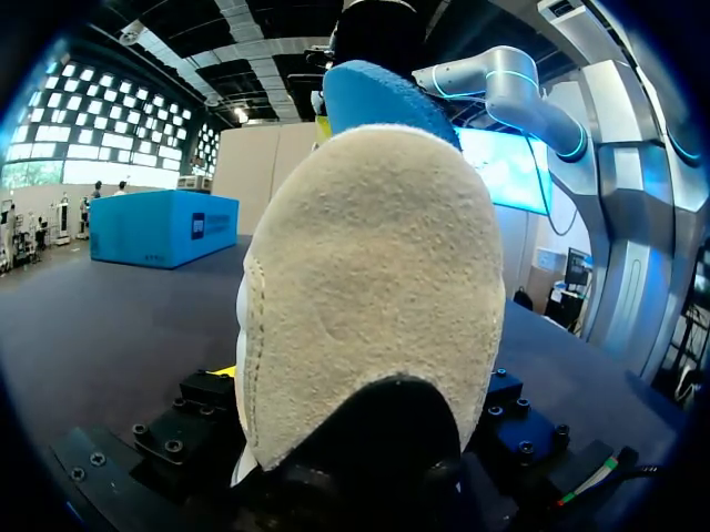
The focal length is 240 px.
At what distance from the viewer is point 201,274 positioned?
32.9 centimetres

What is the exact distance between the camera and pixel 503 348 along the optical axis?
20.2 centimetres

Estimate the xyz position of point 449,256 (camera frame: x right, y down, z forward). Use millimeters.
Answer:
(21, -3, 48)

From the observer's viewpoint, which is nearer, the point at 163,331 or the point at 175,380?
the point at 175,380

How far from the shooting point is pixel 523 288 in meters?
2.186

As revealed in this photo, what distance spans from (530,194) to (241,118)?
639.2cm

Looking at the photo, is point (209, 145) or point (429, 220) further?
point (209, 145)

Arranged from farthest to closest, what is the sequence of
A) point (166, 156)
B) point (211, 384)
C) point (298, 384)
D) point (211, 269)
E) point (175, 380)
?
point (166, 156) > point (211, 269) > point (175, 380) > point (211, 384) > point (298, 384)

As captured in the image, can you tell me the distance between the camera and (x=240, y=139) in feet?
7.010

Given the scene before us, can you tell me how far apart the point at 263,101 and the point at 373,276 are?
622.6 cm

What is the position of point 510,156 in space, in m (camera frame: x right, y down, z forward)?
(1.267, -0.922, 1.404)

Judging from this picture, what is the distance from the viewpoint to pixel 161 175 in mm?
3945

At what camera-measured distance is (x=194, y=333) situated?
0.549 ft

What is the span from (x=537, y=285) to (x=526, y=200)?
4.213 feet

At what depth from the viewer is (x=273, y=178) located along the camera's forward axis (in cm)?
223.9

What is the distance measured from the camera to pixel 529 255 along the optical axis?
2251 mm

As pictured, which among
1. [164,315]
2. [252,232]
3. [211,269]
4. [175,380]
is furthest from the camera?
[252,232]

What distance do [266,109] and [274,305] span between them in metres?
6.424

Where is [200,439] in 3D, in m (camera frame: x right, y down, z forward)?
(-0.040, 0.044, 0.039)

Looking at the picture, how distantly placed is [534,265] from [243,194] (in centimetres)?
352.3

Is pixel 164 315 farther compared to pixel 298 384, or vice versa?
pixel 164 315

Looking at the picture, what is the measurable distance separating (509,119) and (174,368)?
23.85 inches

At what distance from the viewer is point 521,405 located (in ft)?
0.186
